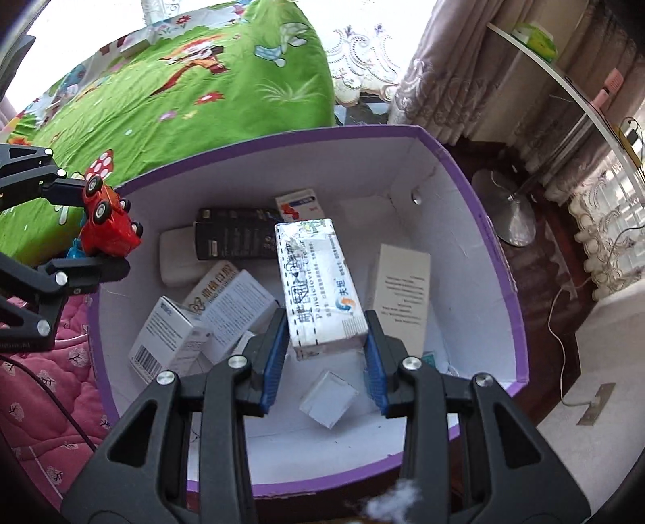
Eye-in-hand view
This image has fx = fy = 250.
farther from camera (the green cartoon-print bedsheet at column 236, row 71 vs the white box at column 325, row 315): green cartoon-print bedsheet
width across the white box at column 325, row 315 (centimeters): 3
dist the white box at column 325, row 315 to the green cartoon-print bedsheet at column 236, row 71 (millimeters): 312
